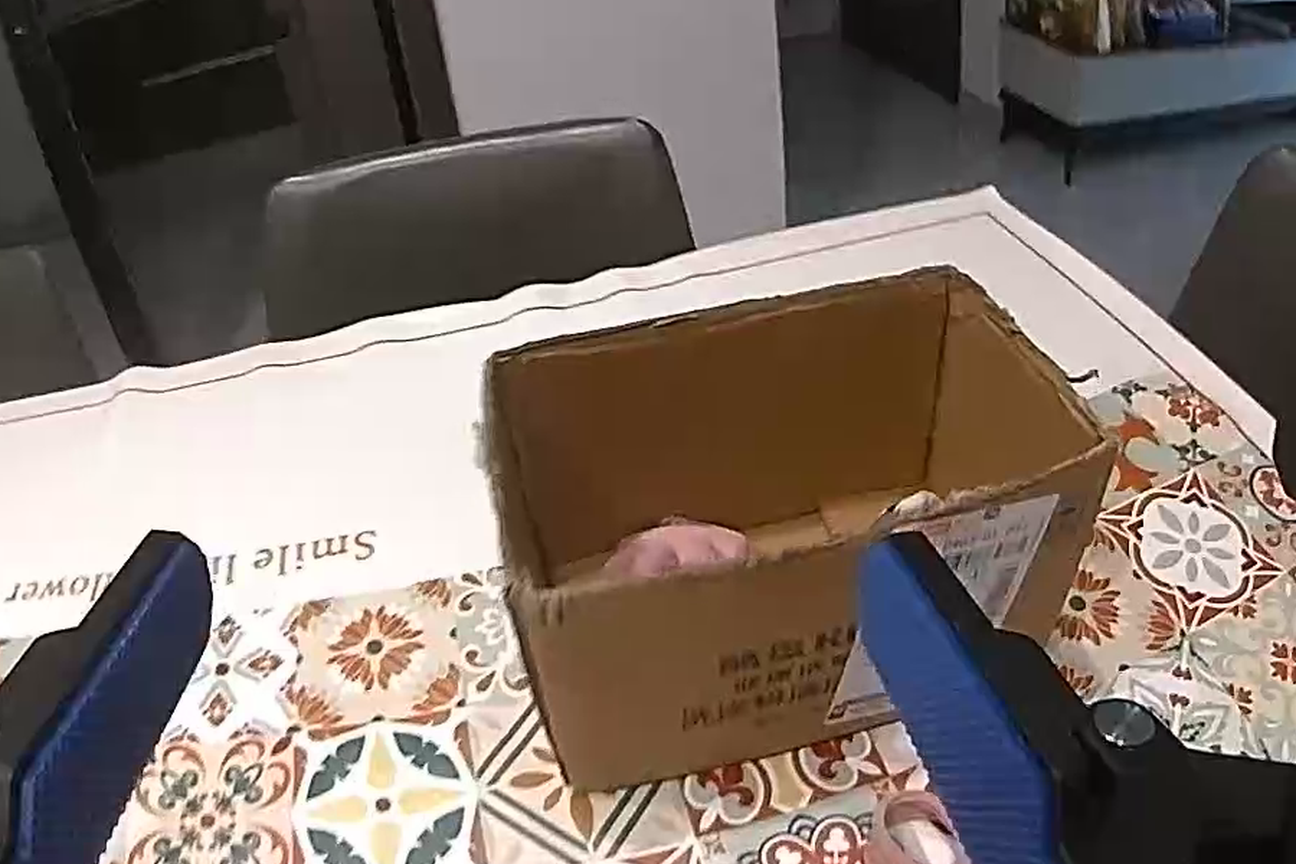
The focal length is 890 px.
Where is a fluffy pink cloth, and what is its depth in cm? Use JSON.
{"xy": [644, 546], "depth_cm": 42.7}
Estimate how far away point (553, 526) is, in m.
0.448
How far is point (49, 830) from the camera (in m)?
0.064
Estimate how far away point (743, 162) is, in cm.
160.8
